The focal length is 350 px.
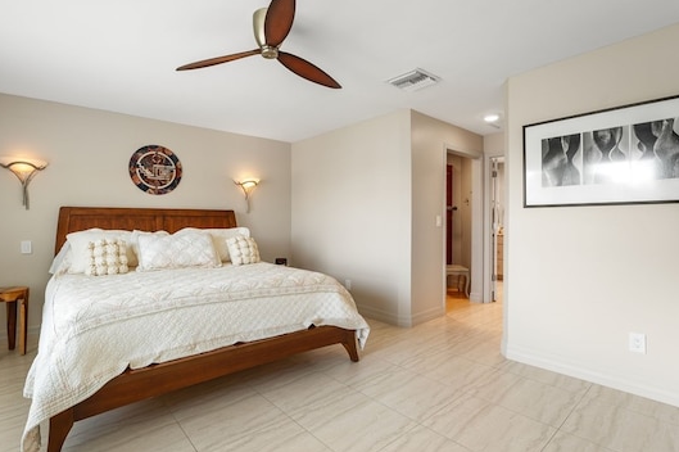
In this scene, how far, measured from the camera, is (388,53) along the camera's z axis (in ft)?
8.67

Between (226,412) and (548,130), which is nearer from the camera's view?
(226,412)

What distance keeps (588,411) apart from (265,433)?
2.00 m

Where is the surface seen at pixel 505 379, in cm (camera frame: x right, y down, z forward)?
(123, 115, 271)

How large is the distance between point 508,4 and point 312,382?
2751mm

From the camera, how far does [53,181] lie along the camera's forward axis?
3.40 meters

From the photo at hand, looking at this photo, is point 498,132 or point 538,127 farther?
point 498,132

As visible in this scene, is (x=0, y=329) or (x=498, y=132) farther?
(x=498, y=132)

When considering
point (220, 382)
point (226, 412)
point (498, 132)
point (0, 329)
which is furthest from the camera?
point (498, 132)

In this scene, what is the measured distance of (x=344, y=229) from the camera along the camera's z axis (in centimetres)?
461

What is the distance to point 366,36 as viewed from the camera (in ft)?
7.88

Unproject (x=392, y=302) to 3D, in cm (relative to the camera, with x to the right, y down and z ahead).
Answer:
(59, 87, 406)

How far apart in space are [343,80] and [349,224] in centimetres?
191

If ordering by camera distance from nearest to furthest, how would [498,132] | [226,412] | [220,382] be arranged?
[226,412] < [220,382] < [498,132]

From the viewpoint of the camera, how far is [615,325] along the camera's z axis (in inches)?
103

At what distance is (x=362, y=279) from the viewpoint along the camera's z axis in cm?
439

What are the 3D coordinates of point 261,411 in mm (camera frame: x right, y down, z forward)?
(-499, 1166, 2164)

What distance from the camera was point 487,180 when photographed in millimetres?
4988

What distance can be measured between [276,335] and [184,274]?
40.9 inches

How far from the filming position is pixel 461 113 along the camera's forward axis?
159 inches

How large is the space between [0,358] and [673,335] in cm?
502

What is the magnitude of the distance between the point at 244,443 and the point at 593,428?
1.98 metres

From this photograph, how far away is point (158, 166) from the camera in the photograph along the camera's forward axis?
4.07m
